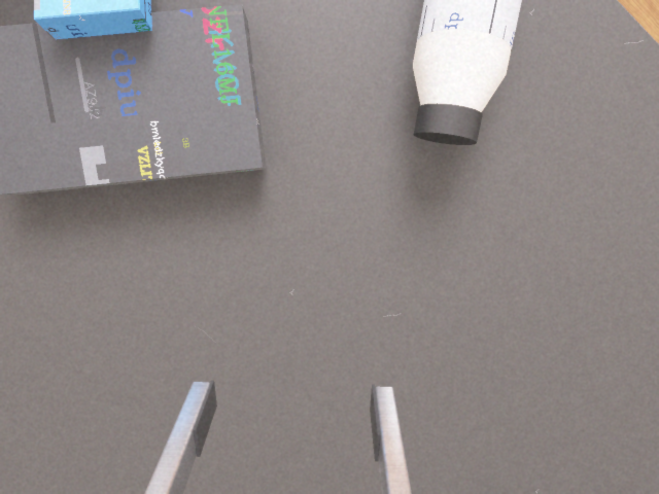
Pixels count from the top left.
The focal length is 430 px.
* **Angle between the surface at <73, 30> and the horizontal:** 73 deg
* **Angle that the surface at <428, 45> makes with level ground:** 60 deg
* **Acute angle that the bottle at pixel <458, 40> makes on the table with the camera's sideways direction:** 81 deg
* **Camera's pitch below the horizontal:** 82 deg
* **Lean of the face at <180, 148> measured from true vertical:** 90 deg
